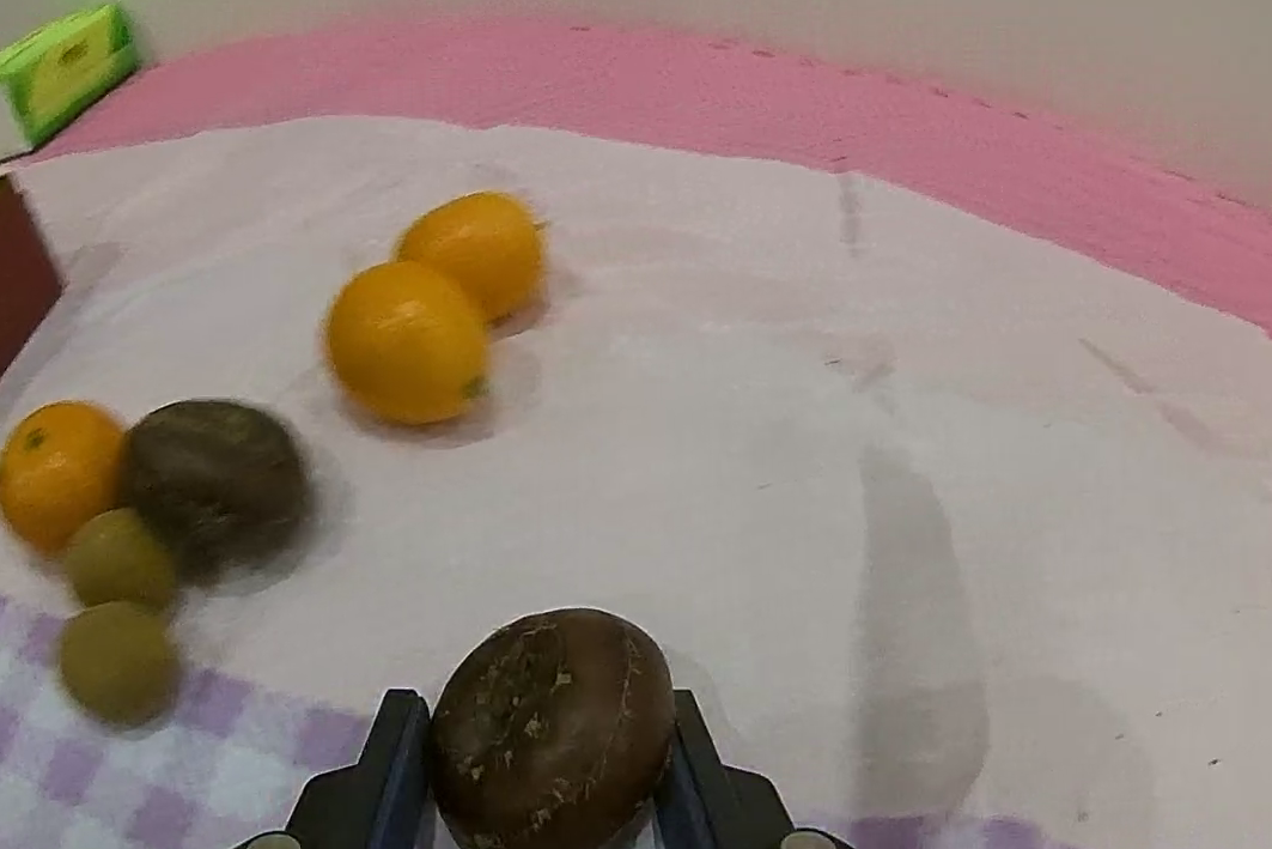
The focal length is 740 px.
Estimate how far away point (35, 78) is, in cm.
31.2
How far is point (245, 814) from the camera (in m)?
0.118
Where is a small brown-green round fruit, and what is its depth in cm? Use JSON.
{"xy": [119, 663], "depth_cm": 11.7}
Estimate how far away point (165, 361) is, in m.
0.193
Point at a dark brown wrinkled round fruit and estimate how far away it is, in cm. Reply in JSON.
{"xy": [551, 734], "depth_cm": 9.4}
